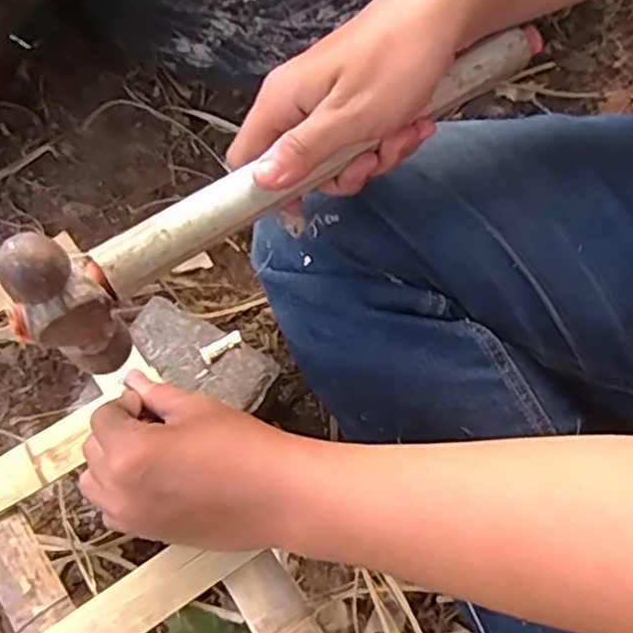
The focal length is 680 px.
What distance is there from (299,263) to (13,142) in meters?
0.33

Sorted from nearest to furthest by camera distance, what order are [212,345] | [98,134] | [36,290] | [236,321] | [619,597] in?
1. [619,597]
2. [36,290]
3. [212,345]
4. [236,321]
5. [98,134]

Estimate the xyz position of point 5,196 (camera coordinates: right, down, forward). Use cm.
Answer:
(-25.3, -9.8, 55.3)

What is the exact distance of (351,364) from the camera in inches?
15.22

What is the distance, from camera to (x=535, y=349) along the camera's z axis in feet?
1.29

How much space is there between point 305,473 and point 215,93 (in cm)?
39.7

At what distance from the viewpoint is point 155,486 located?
323mm

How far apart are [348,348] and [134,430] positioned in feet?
0.41

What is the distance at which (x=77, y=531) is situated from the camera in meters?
0.45

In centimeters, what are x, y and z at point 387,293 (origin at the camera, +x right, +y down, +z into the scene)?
(3.9, -1.3, 37.3)

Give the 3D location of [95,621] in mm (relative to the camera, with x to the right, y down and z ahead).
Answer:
(-114, 157, 353)

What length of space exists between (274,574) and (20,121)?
448mm

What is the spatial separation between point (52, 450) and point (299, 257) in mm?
179

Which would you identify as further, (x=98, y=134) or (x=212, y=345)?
(x=98, y=134)

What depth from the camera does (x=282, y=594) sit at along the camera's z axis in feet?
1.19

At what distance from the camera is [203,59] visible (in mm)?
535

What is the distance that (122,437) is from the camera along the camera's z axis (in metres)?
0.33

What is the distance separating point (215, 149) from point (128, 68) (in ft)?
0.38

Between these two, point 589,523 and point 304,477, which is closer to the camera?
point 589,523

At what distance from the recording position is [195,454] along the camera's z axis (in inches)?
12.98

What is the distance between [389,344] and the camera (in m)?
0.37

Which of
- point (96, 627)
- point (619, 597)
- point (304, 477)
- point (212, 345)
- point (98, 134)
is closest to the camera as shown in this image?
point (619, 597)

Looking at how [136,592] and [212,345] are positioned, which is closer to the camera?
[136,592]
